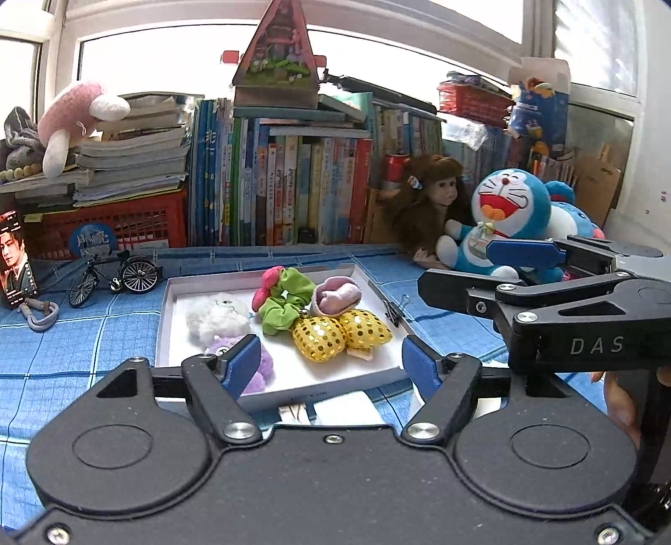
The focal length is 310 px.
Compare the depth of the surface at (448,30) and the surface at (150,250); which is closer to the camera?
The closer one is the surface at (150,250).

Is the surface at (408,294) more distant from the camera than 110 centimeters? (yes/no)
No

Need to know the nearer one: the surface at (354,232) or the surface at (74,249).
Closer: the surface at (74,249)

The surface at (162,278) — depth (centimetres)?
The surface at (162,278) sits about 47.8 centimeters away.

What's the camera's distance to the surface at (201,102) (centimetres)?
Somewhere near 43.7 centimeters.

